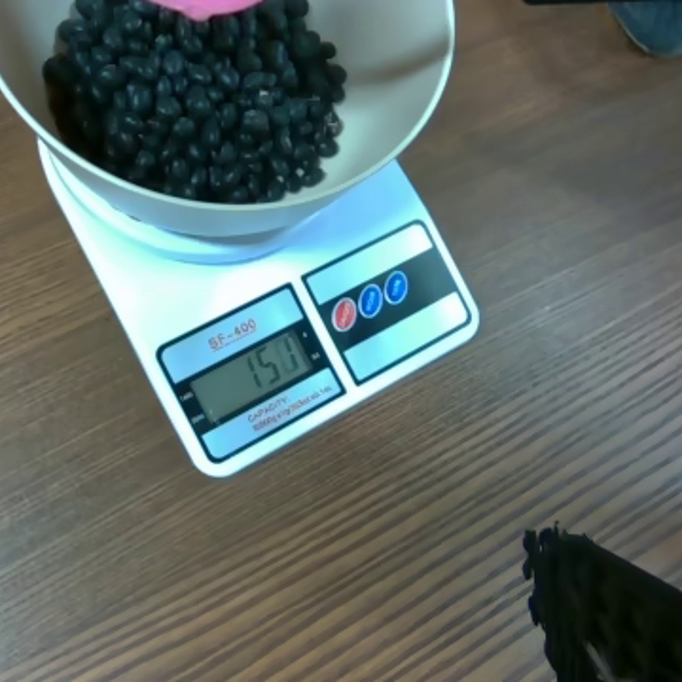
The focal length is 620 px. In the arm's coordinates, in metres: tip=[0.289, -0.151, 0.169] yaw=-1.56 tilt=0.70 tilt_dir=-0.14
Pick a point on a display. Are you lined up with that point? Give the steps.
Display: at (273, 362)
Going straight down, the gripper lands at: (207, 515)
Gap right in the image: about 0.027 m
Gap up in the image: about 0.066 m
Image right, in the arm's axes = (cos(yaw), sin(yaw)) = (cos(-1.56), sin(-1.56)) = (0.011, -1.000)
Image up, in the arm's axes = (-sin(yaw), cos(yaw)) = (1.000, 0.011)
Move = gap right * image right + gap up * image up = 0.027 * (0.011, -1.000) + 0.066 * (1.000, 0.011) = (0.066, -0.026) m
Goal = tip + move = (0.289, -0.151) + (0.066, -0.026) = (0.355, -0.177) m
Length of the move = sqrt(0.066^2 + (-0.026)^2) = 0.071 m
Lined up (within 0.02 m)? 0.071 >= 0.02, so no
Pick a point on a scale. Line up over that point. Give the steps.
Scale: at (283, 321)
Going straight down, the gripper lands at: (207, 515)
Gap right in the image: about 0.030 m
Gap up in the image: about 0.085 m
Image right, in the arm's axes = (cos(yaw), sin(yaw)) = (cos(-1.56), sin(-1.56)) = (0.011, -1.000)
Image up, in the arm's axes = (-sin(yaw), cos(yaw)) = (1.000, 0.011)
Move = gap right * image right + gap up * image up = 0.030 * (0.011, -1.000) + 0.085 * (1.000, 0.011) = (0.085, -0.029) m
Goal = tip + move = (0.289, -0.151) + (0.085, -0.029) = (0.374, -0.180) m
Length of the move = sqrt(0.085^2 + (-0.029)^2) = 0.090 m
Already lined up (within 0.02 m)? 0.090 >= 0.02, so no
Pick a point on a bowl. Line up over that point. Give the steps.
Bowl: at (393, 36)
Going straight down, the gripper lands at: (207, 515)
Gap right in the image: about 0.068 m
Gap up in the image: about 0.192 m
Image right, in the arm's axes = (cos(yaw), sin(yaw)) = (cos(-1.56), sin(-1.56)) = (0.011, -1.000)
Image up, in the arm's axes = (-sin(yaw), cos(yaw)) = (1.000, 0.011)
Move = gap right * image right + gap up * image up = 0.068 * (0.011, -1.000) + 0.192 * (1.000, 0.011) = (0.193, -0.066) m
Goal = tip + move = (0.289, -0.151) + (0.193, -0.066) = (0.482, -0.217) m
Length of the move = sqrt(0.193^2 + (-0.066)^2) = 0.204 m
Already lined up (within 0.02 m)? 0.204 >= 0.02, so no
